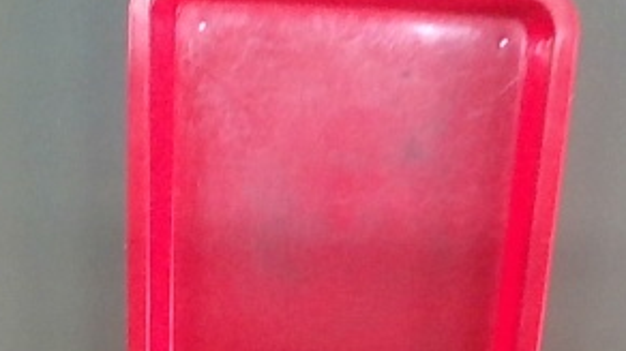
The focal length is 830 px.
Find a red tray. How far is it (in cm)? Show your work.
Position in the image: (350, 123)
Endpoints: (128, 210), (552, 235)
Apparent size = sqrt((552 - 128)^2 + (235 - 210)^2) = 425 px
Physical size ≈ 26.5 cm
Depth = focal length * physical size / apparent size = 830 * 26.5 / 425 = 51.8 cm
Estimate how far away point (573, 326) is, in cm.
55.7
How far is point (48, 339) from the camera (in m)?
0.569
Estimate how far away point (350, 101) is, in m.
0.524
